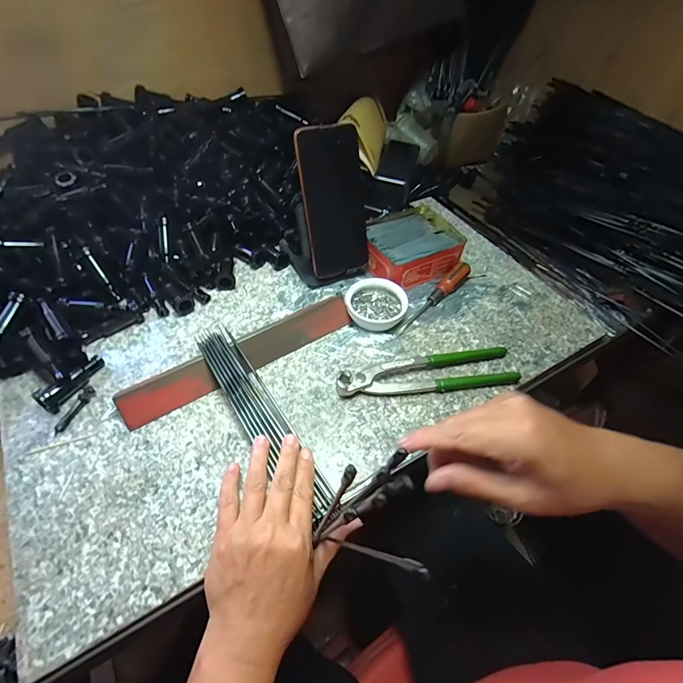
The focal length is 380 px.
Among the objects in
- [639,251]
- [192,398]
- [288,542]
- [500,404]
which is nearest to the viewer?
[500,404]

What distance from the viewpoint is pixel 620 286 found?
548mm

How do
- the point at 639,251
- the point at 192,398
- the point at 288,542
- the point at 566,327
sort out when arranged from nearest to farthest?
1. the point at 288,542
2. the point at 192,398
3. the point at 566,327
4. the point at 639,251

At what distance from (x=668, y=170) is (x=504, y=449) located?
0.586 m

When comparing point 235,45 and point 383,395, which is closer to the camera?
point 383,395

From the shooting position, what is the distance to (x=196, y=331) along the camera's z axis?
450 mm

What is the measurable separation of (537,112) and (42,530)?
0.961m

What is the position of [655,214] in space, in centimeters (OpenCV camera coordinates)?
(46.9, -19.0, 57.2)

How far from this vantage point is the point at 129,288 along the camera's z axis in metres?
0.471

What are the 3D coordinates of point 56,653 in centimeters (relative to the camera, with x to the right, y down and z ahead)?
(-19.6, 21.3, 26.2)

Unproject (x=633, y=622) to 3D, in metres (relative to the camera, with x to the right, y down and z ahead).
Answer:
(0.294, 0.284, 0.386)

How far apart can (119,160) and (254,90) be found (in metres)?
0.261

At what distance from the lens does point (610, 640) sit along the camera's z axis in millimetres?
390

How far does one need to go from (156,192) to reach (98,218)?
0.278ft

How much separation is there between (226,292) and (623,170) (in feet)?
2.058

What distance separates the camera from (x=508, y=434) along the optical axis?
227 mm

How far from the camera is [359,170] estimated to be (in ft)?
1.991

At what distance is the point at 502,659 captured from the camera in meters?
0.415

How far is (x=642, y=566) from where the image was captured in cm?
38.6

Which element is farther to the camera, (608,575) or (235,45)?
(235,45)

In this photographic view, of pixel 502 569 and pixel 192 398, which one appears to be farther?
pixel 502 569

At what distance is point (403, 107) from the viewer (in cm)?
74.8

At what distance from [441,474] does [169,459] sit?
0.806ft
